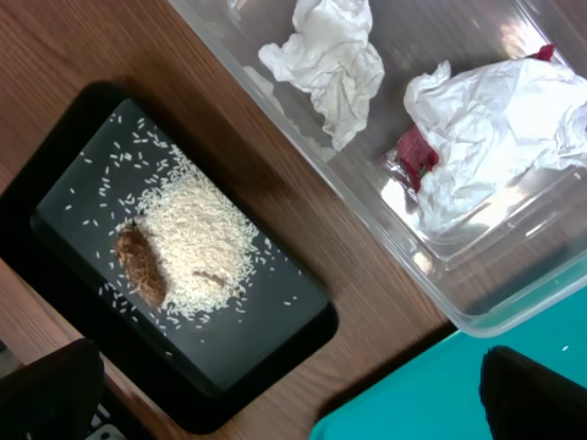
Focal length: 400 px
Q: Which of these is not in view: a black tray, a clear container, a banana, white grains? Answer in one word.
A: Banana
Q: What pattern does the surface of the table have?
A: The table has a brown wood-grain pattern with fine streaks.
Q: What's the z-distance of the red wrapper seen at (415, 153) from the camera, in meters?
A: around 0.276 m
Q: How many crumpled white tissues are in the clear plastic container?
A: There are two crumpled white tissues in the clear container.
